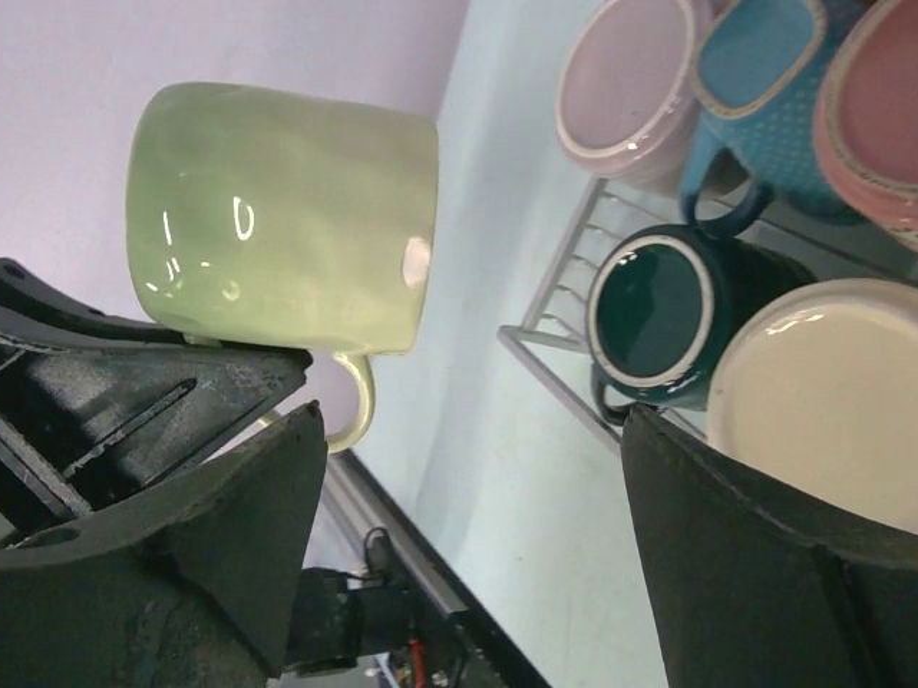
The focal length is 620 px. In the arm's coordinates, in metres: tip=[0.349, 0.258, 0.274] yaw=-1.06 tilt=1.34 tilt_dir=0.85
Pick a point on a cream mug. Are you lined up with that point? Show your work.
Cream mug: pixel (281, 179)
Where the gripper would land if lowered vertically: (770, 449)
Offset right in the image ≈ -0.042 m
Offset up in the image ≈ 0.070 m
Image right, in the arm's axes = (cos(yaw), sin(yaw)) = (cos(-1.06), sin(-1.06)) = (0.489, -0.872)
Image up, in the arm's axes = (-sin(yaw), cos(yaw)) = (0.872, 0.489)
Move = offset right · image right + offset up · image up = -0.042 · (0.489, -0.872) + 0.070 · (0.872, 0.489) = (0.041, 0.071) m
Target = tip + move = (0.349, 0.258) + (0.041, 0.071) = (0.390, 0.329) m
Length of the move = √(0.041² + 0.071²) = 0.082 m
Lined up (within 0.02 m)? 0.082 ≥ 0.02, so no
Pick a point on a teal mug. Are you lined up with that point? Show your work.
Teal mug: pixel (682, 285)
Where the gripper would land if lowered vertically: (770, 449)
Offset right in the image ≈ -0.029 m
Offset up in the image ≈ 0.071 m
Image right, in the arm's axes = (cos(yaw), sin(yaw)) = (cos(-1.06), sin(-1.06)) = (0.489, -0.872)
Image up, in the arm's axes = (-sin(yaw), cos(yaw)) = (0.872, 0.489)
Move = offset right · image right + offset up · image up = -0.029 · (0.489, -0.872) + 0.071 · (0.872, 0.489) = (0.048, 0.060) m
Target = tip + move = (0.349, 0.258) + (0.048, 0.060) = (0.397, 0.318) m
Length of the move = √(0.048² + 0.060²) = 0.077 m
Lined up (within 0.02 m)? 0.077 ≥ 0.02, so no
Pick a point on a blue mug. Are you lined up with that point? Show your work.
Blue mug: pixel (770, 43)
Where the gripper would land if lowered vertically: (770, 449)
Offset right in the image ≈ 0.033 m
Offset up in the image ≈ 0.144 m
Image right, in the arm's axes = (cos(yaw), sin(yaw)) = (cos(-1.06), sin(-1.06)) = (0.489, -0.872)
Image up, in the arm's axes = (-sin(yaw), cos(yaw)) = (0.872, 0.489)
Move = offset right · image right + offset up · image up = 0.033 · (0.489, -0.872) + 0.144 · (0.872, 0.489) = (0.142, 0.042) m
Target = tip + move = (0.349, 0.258) + (0.142, 0.042) = (0.491, 0.300) m
Length of the move = √(0.142² + 0.042²) = 0.148 m
Lined up (within 0.02 m)? 0.148 ≥ 0.02, so no
